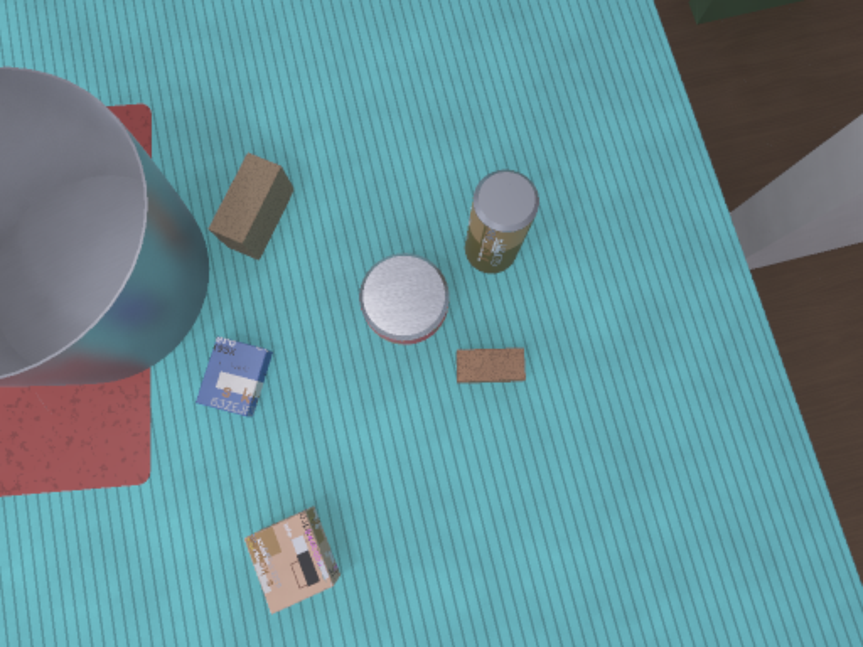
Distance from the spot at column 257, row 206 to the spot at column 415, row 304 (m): 0.172
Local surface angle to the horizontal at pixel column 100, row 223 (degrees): 0
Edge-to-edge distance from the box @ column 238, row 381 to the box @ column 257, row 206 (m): 0.085
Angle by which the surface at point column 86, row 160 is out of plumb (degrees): 6
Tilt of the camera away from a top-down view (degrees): 11
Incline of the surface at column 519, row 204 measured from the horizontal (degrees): 0
